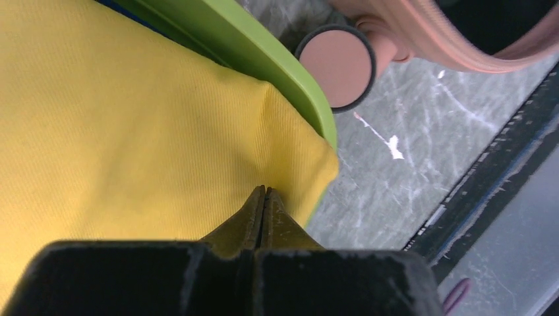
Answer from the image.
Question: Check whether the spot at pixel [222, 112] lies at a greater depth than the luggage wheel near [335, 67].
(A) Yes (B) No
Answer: B

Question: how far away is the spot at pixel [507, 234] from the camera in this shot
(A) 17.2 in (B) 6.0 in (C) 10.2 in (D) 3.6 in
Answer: A

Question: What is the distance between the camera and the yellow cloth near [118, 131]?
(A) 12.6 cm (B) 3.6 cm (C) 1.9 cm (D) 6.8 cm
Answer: A

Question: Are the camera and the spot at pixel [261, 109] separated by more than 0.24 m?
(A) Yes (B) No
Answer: B

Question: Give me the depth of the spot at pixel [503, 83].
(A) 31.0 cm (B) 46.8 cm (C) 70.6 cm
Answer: A

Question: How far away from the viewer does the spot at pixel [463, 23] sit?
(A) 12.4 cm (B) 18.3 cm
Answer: B

